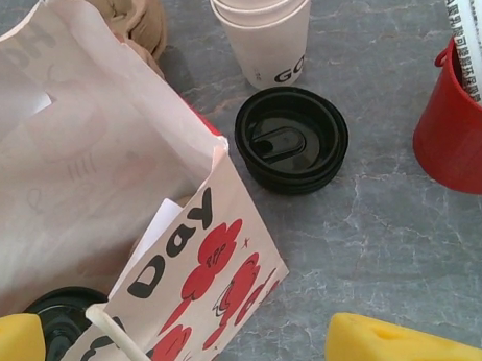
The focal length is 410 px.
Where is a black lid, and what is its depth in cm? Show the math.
Position in the image: (290, 134)
Endpoints: (235, 140), (347, 140)
Size in pixels = 347 - 235 = 112 px
Real size ≈ 9.2 cm
Depth = focal length × real size / size in pixels = 410 × 9.2 / 112 = 33.7 cm
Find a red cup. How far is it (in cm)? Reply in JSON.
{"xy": [462, 142], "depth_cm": 28.2}
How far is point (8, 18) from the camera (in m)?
0.61
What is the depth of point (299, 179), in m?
0.32
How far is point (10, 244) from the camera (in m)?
0.26
